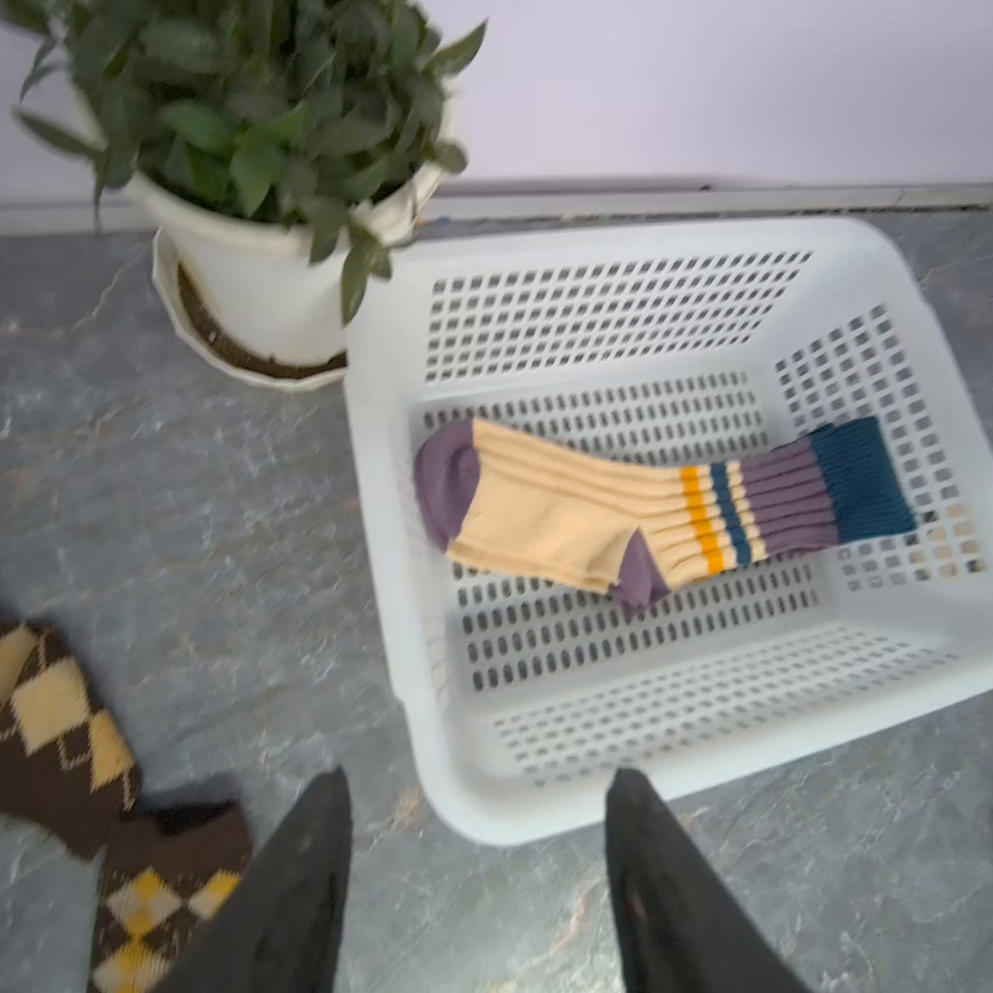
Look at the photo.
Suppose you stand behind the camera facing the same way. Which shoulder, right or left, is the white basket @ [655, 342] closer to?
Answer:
Right
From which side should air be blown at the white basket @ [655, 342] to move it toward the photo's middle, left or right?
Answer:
Right
